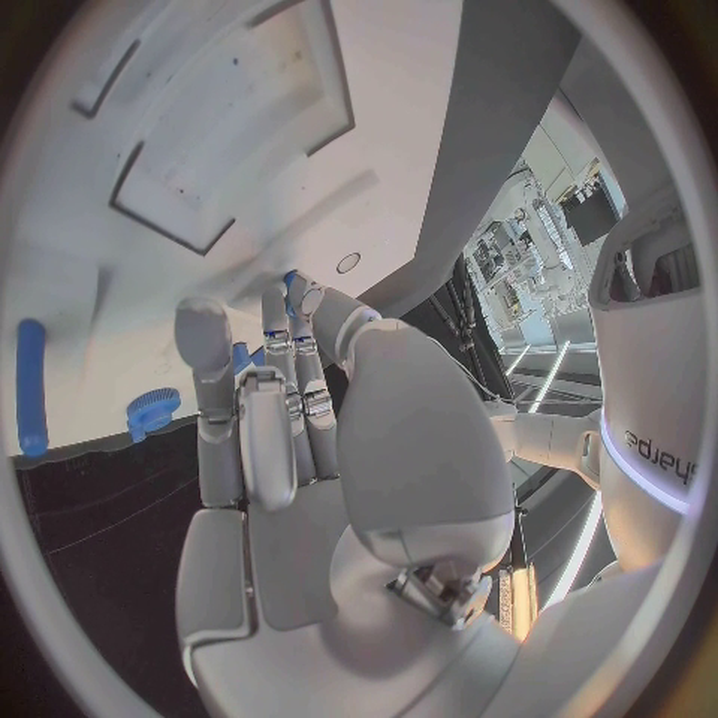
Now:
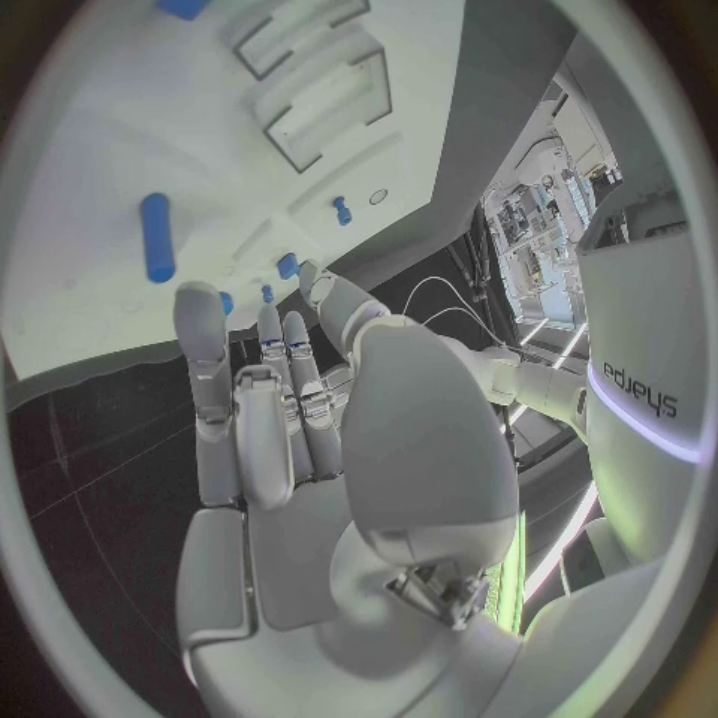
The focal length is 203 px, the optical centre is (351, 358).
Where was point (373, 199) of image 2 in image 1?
[341, 267]
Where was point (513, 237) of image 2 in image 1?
[490, 273]
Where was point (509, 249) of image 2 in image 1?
[486, 285]
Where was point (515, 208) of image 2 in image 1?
[489, 245]
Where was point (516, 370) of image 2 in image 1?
[514, 424]
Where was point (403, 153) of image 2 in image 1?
[378, 203]
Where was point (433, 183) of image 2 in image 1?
[416, 237]
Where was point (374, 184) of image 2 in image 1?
[340, 249]
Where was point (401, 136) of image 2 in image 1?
[375, 178]
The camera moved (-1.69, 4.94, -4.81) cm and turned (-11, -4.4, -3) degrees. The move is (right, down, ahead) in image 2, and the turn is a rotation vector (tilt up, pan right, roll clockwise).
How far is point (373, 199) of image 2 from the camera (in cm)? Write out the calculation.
Same point in image 1: (341, 267)
Lens distortion: too large to triangulate
Depth ≈ 19.7 cm
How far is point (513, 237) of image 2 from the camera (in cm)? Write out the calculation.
Same point in image 1: (490, 273)
Lens distortion: too large to triangulate
Depth ≈ 259.3 cm
